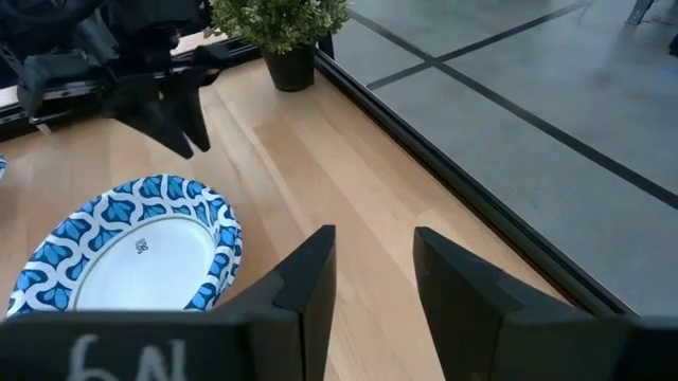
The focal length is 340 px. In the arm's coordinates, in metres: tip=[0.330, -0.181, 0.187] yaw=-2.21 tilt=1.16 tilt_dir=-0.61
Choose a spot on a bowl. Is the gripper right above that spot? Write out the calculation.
Bowl: at (132, 259)
Spot straight below the gripper: below the image
Error right in the image ~ -0.225 m
Error up in the image ~ 0.125 m
Image right, in the arm's axes = (cos(yaw), sin(yaw)) = (cos(-2.21), sin(-2.21)) = (-0.597, -0.803)
Image up, in the arm's axes = (-sin(yaw), cos(yaw)) = (0.803, -0.597)
Move = error right * image right + error up * image up = -0.225 * (-0.597, -0.803) + 0.125 * (0.803, -0.597) = (0.235, 0.106) m
New position = tip + move = (0.330, -0.181) + (0.235, 0.106) = (0.565, -0.075) m
Length of the move = sqrt(0.235**2 + 0.106**2) = 0.258 m
Lined up (within 0.02 m)? 0.258 >= 0.02, so no
